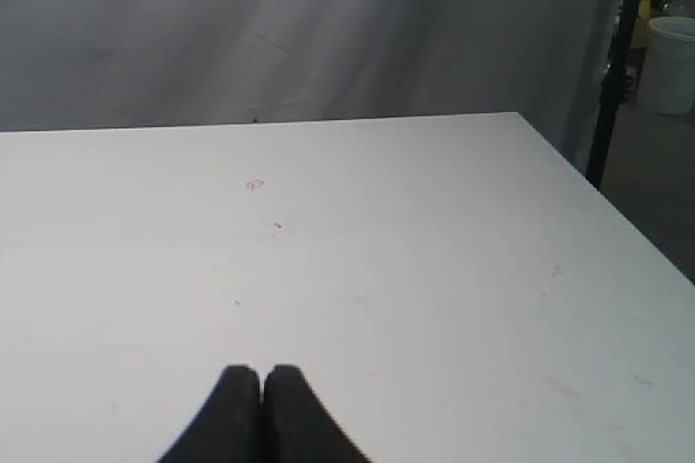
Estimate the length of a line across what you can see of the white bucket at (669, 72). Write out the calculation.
Physical size ≈ 37.3 cm
Opposite edges: (666, 17), (666, 114)
Size in pixels = 114 − 17 = 97 px
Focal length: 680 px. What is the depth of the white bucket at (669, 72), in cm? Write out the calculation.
Distance from the camera = focal length × physical size ÷ size in pixels = 680 × 37.3 ÷ 97 = 261.5 cm
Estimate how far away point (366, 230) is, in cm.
50.9
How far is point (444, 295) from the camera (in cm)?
44.1
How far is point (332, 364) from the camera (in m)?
0.39
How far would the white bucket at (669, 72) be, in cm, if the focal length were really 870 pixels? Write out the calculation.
Distance from the camera = focal length × physical size ÷ size in pixels = 870 × 37.3 ÷ 97 = 334.5 cm
